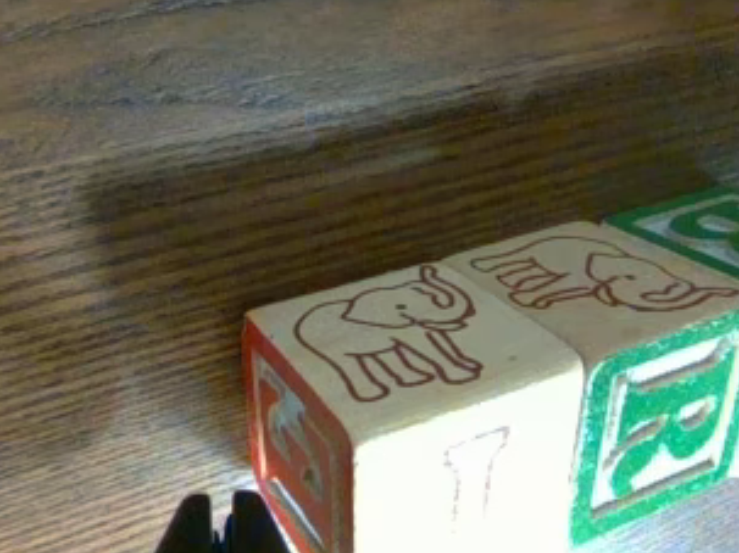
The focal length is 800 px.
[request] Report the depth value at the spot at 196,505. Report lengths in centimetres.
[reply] 8.8
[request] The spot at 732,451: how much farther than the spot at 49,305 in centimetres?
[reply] 2.8
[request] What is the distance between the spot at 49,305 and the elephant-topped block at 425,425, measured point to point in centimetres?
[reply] 4.6
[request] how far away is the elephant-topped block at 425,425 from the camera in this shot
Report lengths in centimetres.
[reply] 8.6
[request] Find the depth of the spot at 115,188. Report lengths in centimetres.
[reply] 8.9
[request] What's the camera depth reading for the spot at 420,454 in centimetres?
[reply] 8.7
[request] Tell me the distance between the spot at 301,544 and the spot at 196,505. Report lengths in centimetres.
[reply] 1.9
